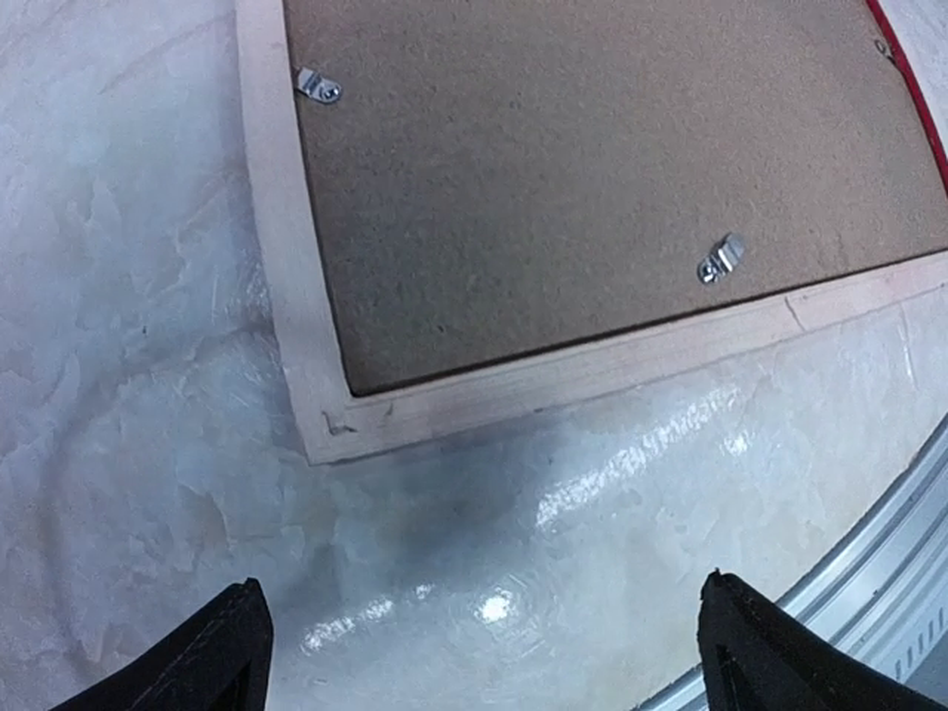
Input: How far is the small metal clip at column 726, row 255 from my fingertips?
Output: 13.7 centimetres.
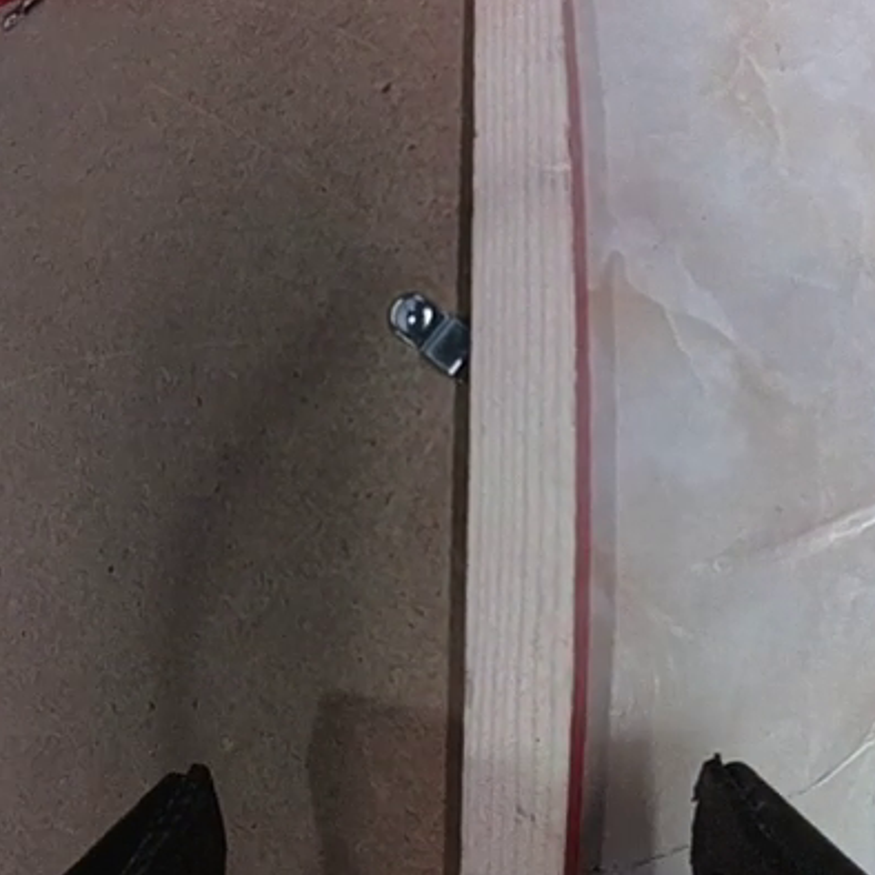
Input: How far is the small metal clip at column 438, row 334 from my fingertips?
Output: 7.5 centimetres.
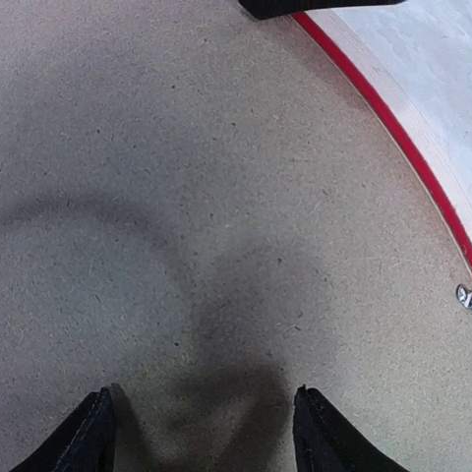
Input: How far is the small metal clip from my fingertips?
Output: 11.8 centimetres.
